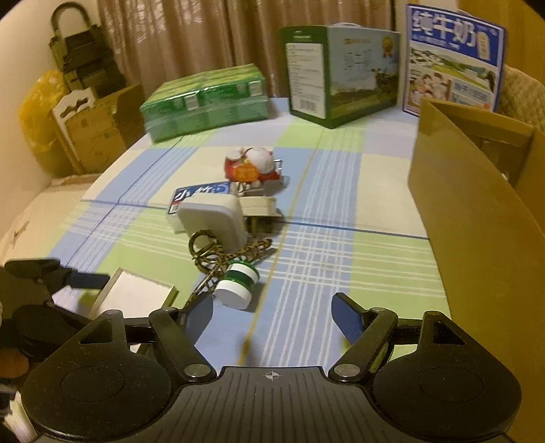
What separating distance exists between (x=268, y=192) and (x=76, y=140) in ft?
4.24

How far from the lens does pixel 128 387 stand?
4.5 centimetres

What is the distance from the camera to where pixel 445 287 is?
203mm

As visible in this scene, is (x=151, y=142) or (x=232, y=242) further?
(x=151, y=142)

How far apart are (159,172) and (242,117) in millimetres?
212

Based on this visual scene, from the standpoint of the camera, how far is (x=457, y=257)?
179 mm

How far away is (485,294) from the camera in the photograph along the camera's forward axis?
131mm

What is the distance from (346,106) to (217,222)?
0.37m

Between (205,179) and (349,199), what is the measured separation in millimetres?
214

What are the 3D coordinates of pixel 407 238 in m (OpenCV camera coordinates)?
(0.151, 0.003, 0.255)

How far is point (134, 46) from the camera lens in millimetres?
1215

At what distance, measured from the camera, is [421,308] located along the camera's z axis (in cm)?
19.7

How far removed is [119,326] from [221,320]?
0.15m

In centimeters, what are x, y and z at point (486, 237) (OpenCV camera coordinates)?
(15.2, 0.1, 13.3)

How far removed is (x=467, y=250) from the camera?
0.529ft

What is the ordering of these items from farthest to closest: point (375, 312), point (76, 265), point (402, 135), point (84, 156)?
point (84, 156) > point (402, 135) > point (76, 265) > point (375, 312)

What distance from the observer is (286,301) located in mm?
223

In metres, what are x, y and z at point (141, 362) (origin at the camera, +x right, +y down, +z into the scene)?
(-0.034, 0.033, 0.055)

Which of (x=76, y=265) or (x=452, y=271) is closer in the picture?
(x=452, y=271)

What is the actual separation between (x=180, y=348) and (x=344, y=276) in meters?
0.19

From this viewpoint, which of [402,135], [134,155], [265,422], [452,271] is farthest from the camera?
[134,155]

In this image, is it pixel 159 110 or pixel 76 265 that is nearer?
pixel 76 265

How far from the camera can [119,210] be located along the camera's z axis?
0.35 meters
